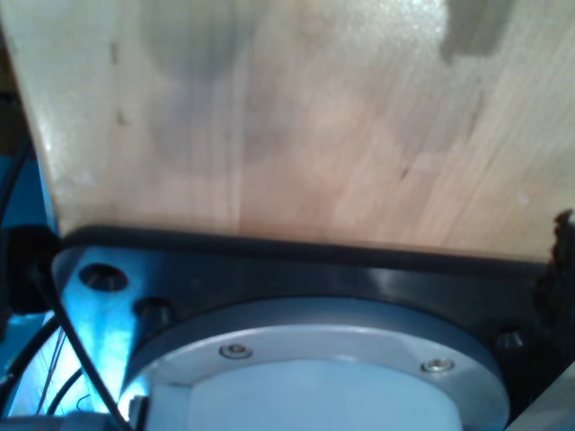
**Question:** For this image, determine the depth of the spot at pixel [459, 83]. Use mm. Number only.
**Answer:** 101

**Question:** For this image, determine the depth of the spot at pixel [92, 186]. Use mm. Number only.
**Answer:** 121

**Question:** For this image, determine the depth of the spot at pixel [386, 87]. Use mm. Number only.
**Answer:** 101

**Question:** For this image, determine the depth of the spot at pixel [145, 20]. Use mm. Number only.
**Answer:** 93

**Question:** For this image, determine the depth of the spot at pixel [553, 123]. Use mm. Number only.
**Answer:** 107

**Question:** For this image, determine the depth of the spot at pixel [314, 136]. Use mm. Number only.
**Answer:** 110

